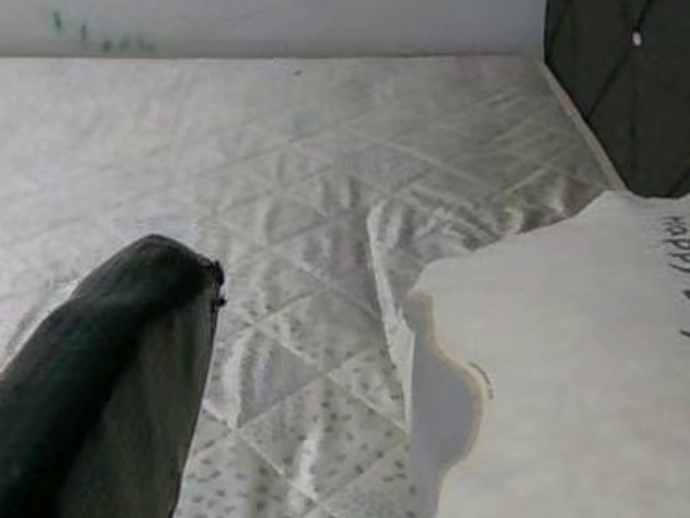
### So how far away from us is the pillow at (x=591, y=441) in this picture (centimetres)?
36.5 centimetres or so.

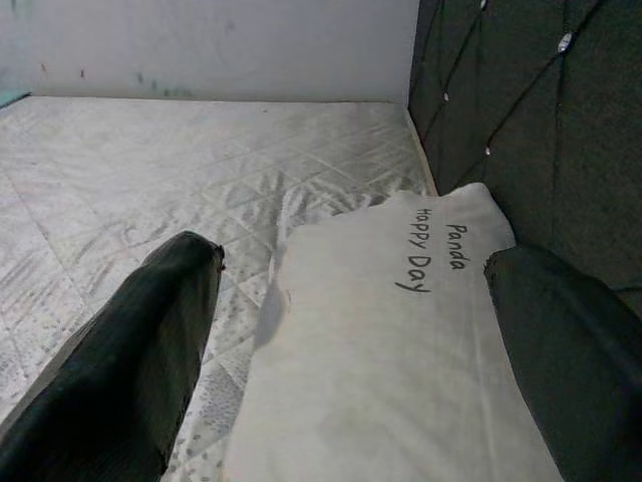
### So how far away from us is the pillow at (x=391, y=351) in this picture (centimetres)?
33.3 centimetres or so.

